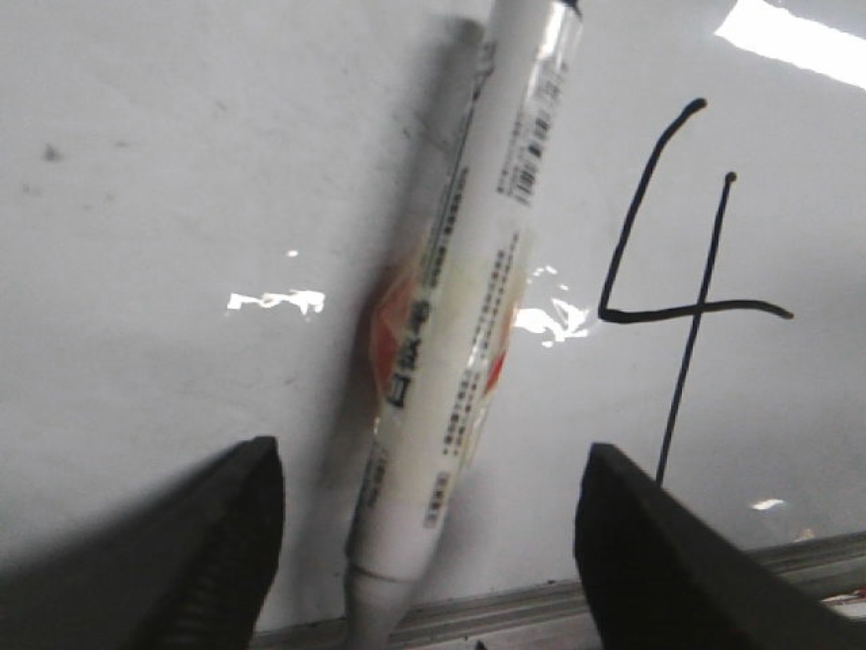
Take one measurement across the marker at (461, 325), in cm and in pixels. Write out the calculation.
True size ≈ 2.4 cm
Opposite edges: (383, 303), (507, 339)
Apparent size = √((507 − 383)² + (339 − 303)²) = 129 px
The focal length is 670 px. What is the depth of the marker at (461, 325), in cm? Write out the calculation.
Depth = focal length × true size ÷ apparent size = 670 × 2.4 ÷ 129 = 12.5 cm
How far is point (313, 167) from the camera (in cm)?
12.3
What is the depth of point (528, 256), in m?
0.150
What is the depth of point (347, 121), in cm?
12.4
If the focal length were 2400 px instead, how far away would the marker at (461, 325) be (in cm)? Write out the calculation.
Depth = focal length × true size ÷ apparent size = 2400 × 2.4 ÷ 129 = 44.7 cm
